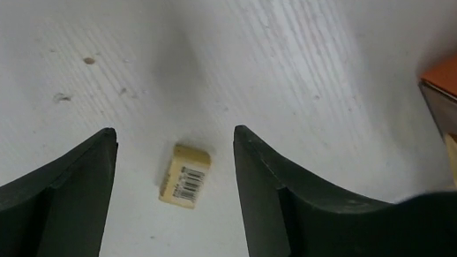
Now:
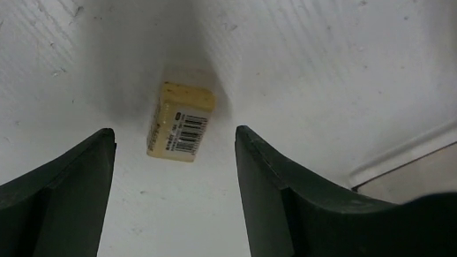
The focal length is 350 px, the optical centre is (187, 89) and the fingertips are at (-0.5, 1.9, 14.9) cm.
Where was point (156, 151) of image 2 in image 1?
[165, 197]
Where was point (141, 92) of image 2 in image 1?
[160, 155]
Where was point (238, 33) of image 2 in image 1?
[229, 113]
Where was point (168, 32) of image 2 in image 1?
[181, 109]
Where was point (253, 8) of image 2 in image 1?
[240, 97]
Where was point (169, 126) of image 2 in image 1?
[176, 177]
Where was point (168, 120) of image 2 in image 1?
[175, 171]
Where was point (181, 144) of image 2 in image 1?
[184, 192]
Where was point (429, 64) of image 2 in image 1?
[376, 146]
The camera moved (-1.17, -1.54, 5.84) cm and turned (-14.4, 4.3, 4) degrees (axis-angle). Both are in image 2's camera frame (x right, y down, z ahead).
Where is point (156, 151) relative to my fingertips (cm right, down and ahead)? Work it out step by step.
Same point in image 1: (165, 197)
Lens distortion: small
Without the rotation = (165, 197) rotated by (14.4, -4.3, -4) degrees = (144, 108)
Disparity in y = 108 - 151 = -43 px
Pixels from centre = 108 - 89 = 19 px
Depth = (focal length * move down - pixels from centre * move ahead) / disparity = (350 * (-1.54) - 19 * 5.84) / (-43) = (-539 - 110.96) / (-43) = -649.96 / (-43) = 15.1 cm
Right of the camera = (x - centre x) * depth / focal length = (156 - 187) * 15.1 / 350 = -1.3 cm
Down from the camera = (y - centre y) * depth / focal length = (151 - 89) * 15.1 / 350 = 2.7 cm
Offset = (right, down, depth) - fingertips = (-1.3, 2.7, 15.1) - (-0.5, 1.9, 14.9) = (-0.8, 0.8, 0.2) cm
Between the fingers? yes
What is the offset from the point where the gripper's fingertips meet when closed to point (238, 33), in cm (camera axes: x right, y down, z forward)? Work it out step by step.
Same point in image 1: (229, 113)
Lens distortion: small
Without the rotation = (229, 113) rotated by (14.4, -4.3, -4) degrees = (201, 22)
Disparity in x = 201 - 238 = -37 px
Pixels from centre = 201 - 187 = 14 px
Depth = (focal length * move right - pixels from centre * move ahead) / disparity = (350 * (-1.17) - 14 * 5.84) / (-37) = (-409.5 - 81.76) / (-37) = -491.26 / (-37) = 13.3 cm
Right of the camera = (x - centre x) * depth / focal length = (238 - 187) * 13.3 / 350 = 1.9 cm
Down from the camera = (y - centre y) * depth / focal length = (33 - 89) * 13.3 / 350 = -2.1 cm
Offset = (right, down, depth) - fingertips = (1.9, -2.1, 13.3) - (-0.5, 1.9, 14.9) = (2.4, -4.0, -1.6) cm
Between the fingers? no
